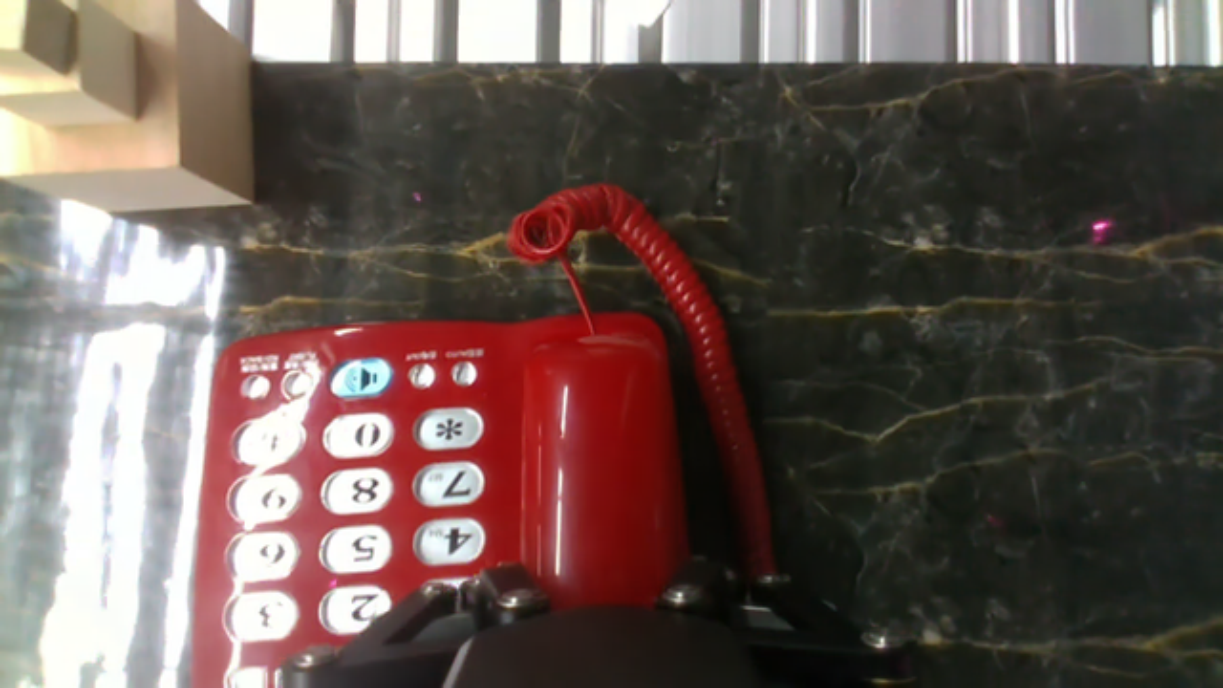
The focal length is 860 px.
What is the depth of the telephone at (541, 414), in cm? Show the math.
True size ~ 18.5 cm
Endpoints: (202, 481), (735, 377)
Size in pixels = sqrt((735 - 202)**2 + (481 - 377)**2) = 543 px
Distance = focal length * true size / size in pixels = 860 * 18.5 / 543 = 29.3 cm
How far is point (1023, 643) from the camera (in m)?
0.320
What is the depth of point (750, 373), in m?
0.325
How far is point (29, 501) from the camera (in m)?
0.318
